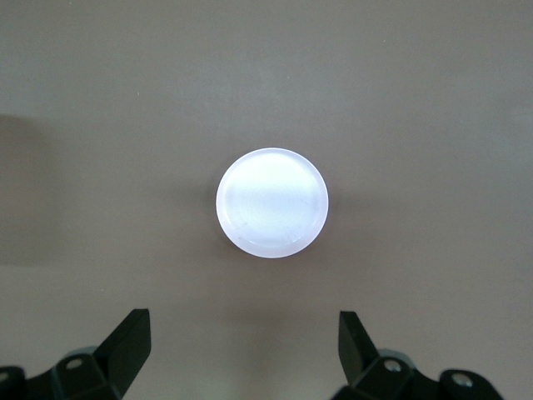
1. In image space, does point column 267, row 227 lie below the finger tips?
no
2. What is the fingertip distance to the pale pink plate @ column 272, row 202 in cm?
38.2
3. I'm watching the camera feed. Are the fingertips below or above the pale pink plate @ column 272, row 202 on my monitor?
below
